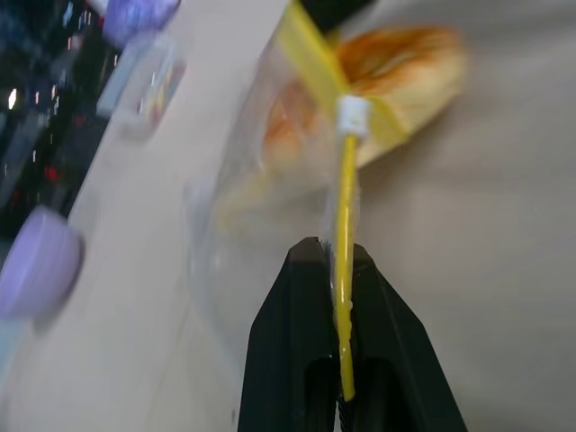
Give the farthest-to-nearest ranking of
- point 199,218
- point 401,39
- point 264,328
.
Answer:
point 199,218 → point 401,39 → point 264,328

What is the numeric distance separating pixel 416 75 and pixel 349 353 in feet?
0.348

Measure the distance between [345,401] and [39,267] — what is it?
0.421m

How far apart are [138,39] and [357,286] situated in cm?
58.1

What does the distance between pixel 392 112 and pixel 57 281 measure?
0.407 meters

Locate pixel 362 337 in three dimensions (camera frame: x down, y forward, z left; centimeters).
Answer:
(2.1, 6.2, -1.3)

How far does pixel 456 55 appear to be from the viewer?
5.17 inches

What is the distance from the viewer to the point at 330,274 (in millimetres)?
74

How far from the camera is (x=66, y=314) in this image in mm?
393

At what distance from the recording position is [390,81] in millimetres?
128

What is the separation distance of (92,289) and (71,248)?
69 millimetres

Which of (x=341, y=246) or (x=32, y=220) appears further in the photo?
(x=32, y=220)

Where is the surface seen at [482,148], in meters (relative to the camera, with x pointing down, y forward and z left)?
(-0.029, 0.142, -0.079)

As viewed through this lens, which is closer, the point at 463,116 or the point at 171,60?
the point at 463,116

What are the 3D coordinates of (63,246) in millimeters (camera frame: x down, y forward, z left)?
(30, 396, 251)

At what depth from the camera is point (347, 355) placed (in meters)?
0.063

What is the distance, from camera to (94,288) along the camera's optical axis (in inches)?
14.27

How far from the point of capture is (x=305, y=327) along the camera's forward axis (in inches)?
2.50

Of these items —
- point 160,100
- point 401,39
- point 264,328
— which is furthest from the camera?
point 160,100

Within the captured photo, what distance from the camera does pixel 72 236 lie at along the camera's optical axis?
40.9 centimetres

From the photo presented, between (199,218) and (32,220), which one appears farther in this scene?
(32,220)

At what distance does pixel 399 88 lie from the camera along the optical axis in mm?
126

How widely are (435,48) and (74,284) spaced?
0.432m
